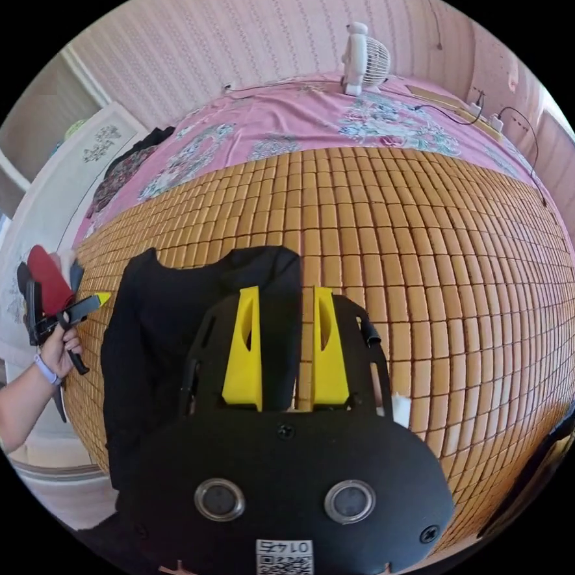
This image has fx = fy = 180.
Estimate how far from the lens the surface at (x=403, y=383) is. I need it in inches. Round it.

5 inches.

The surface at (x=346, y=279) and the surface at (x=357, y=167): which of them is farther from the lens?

The surface at (x=357, y=167).

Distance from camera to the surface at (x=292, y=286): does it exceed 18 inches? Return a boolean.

False

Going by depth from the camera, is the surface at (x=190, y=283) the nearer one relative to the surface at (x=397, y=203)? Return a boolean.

False

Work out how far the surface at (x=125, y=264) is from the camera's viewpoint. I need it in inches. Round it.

12 inches.

